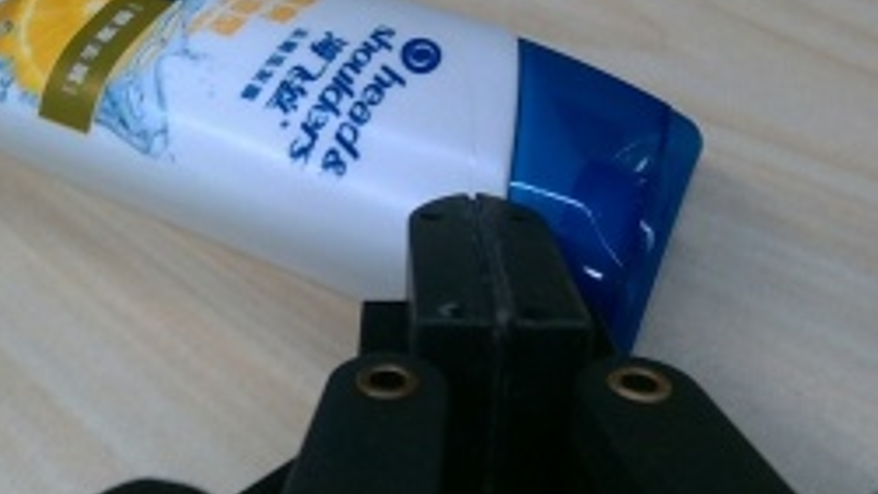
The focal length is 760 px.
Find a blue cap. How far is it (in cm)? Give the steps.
Location: (610, 145)
Endpoints: (511, 175), (670, 229)
Size in the image = √((670 − 511)² + (229 − 175)²) = 168 px
Real size ≈ 2.1 cm
Distance from the camera = focal length × real size / size in the image = 760 × 2.1 / 168 = 9.5 cm
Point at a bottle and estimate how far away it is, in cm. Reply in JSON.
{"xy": [267, 103], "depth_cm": 12.9}
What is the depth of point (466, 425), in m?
0.076
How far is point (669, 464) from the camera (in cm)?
5.9
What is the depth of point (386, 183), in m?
0.101
